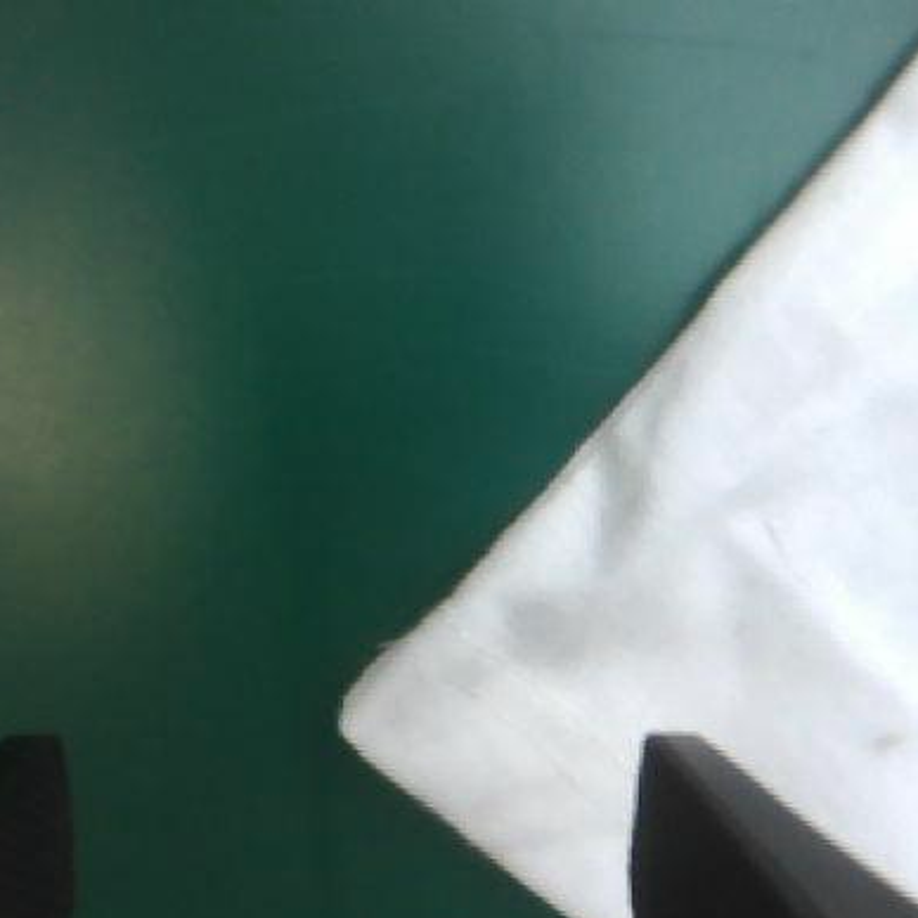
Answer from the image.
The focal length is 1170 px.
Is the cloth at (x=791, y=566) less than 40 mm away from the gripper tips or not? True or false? False.
